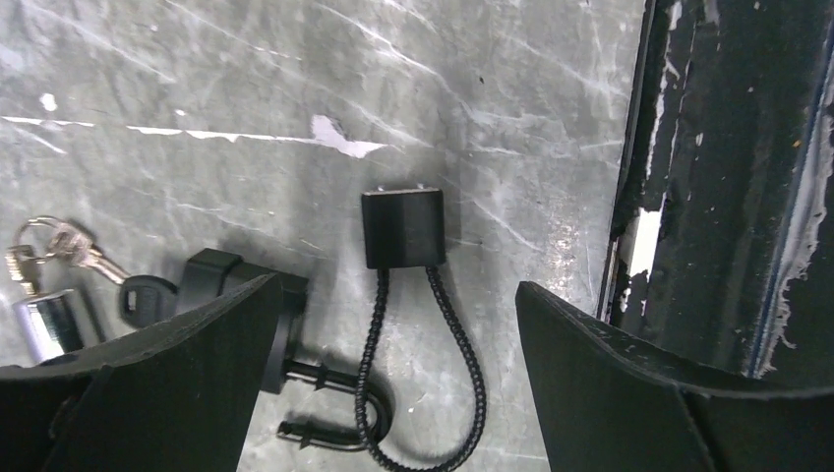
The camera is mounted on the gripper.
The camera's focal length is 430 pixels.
Q: Where should a text box go to avoid covering the padlock at x=53, y=315, left or right?
A: Right.
Q: Should the camera swing right or left to carry the key at x=146, y=300 away from the centre of the view?
A: Right.
